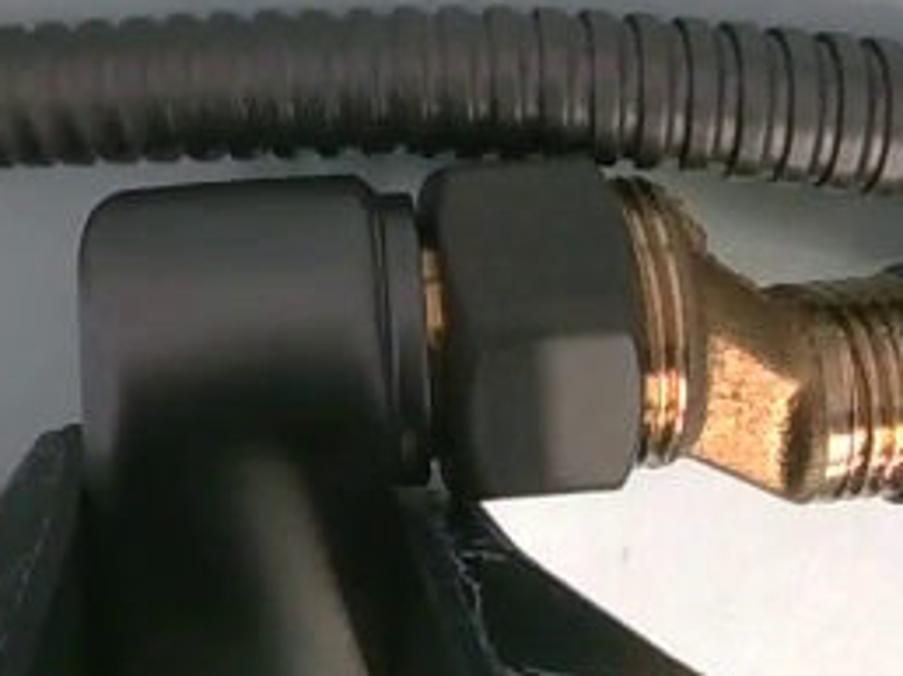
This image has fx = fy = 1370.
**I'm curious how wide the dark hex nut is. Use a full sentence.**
The dark hex nut is roughly 1.4 cm across.

